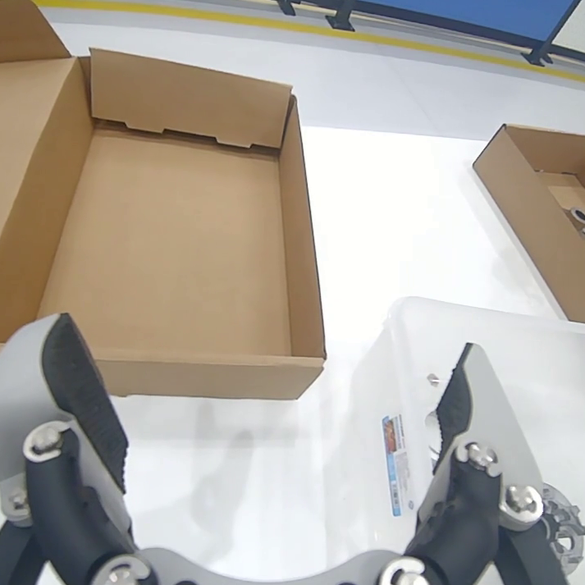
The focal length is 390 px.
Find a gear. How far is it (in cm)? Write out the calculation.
Location: (562, 528)
Opposite edges: (546, 483), (579, 563)
Apparent size = √((579 − 546)² + (563 − 483)²) = 87 px
Actual size ≈ 5.1 cm
Distance = focal length × actual size / apparent size = 390 × 5.1 / 87 = 22.9 cm
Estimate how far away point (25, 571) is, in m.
0.079
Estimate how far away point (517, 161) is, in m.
0.455
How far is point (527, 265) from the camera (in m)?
0.447
